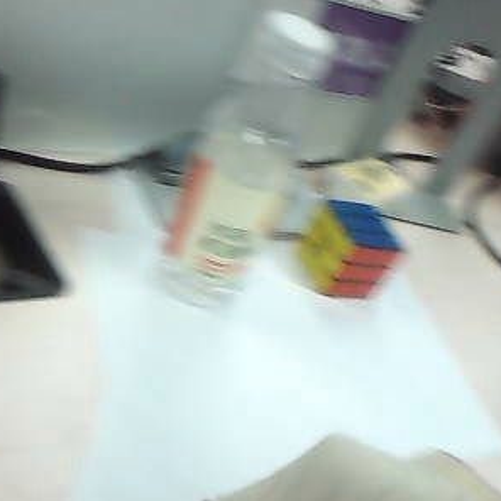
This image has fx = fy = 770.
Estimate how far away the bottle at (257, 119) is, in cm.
51.9
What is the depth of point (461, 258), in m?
0.79
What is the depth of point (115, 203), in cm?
59.1
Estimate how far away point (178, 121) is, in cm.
64.9
